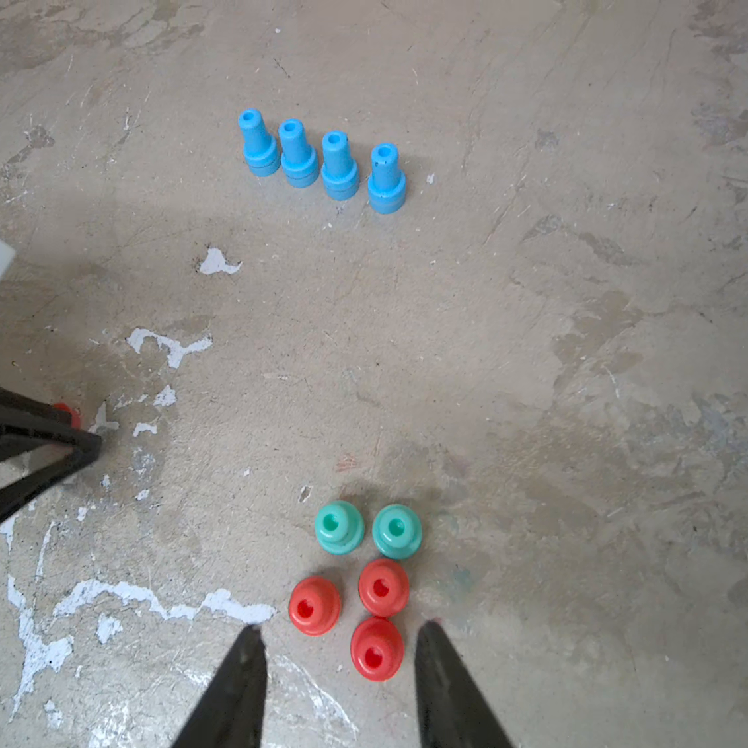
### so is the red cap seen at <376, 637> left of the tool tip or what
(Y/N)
N

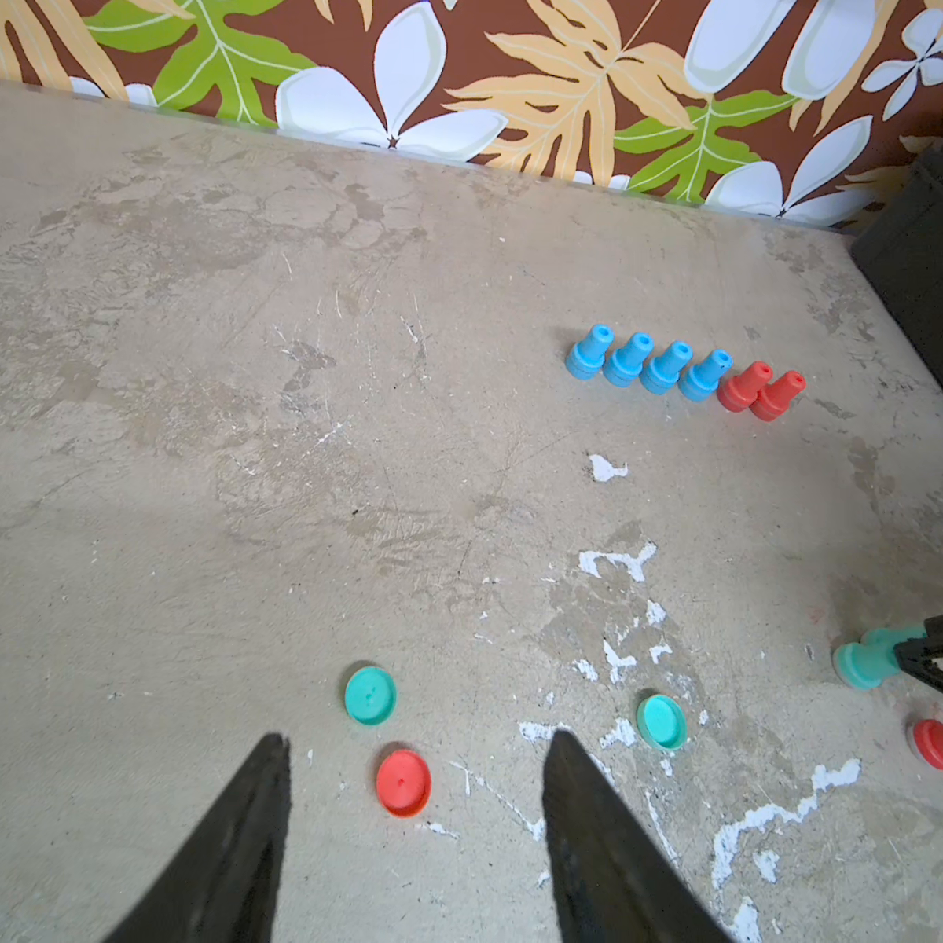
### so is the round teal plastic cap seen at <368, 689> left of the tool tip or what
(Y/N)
Y

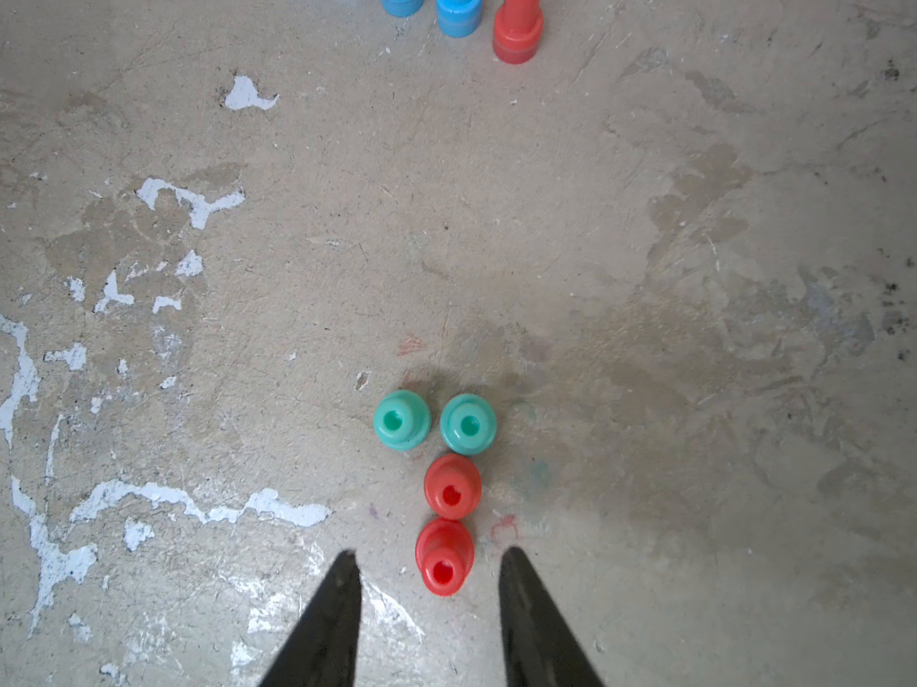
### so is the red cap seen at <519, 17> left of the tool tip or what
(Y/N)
N

